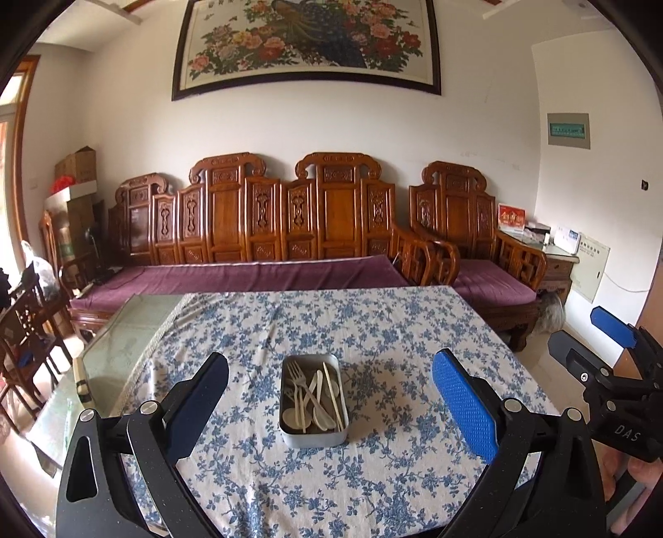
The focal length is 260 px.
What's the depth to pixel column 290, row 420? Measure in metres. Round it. Roughly 0.42 m.
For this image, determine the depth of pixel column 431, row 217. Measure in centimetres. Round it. Roughly 154 cm.
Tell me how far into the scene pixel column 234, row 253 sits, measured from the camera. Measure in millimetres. That's 1504 mm.
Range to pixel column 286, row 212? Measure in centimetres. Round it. Pixel column 286, row 212 sits about 148 cm away.
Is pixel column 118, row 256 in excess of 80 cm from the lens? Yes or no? Yes.
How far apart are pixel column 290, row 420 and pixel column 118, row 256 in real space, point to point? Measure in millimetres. Estimated: 1875 mm.
